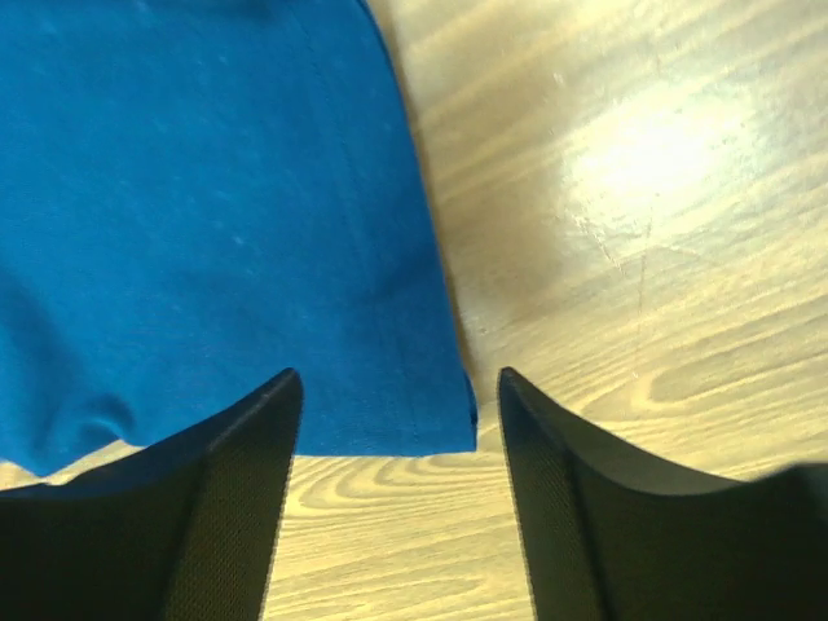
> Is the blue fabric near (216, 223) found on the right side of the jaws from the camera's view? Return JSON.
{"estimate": false}
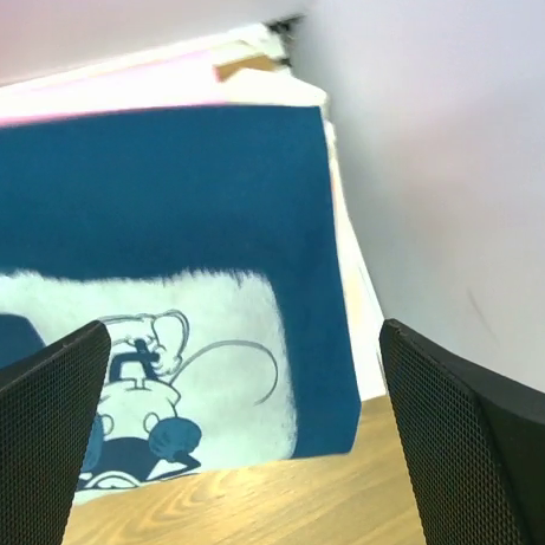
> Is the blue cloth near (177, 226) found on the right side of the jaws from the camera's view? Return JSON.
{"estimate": false}
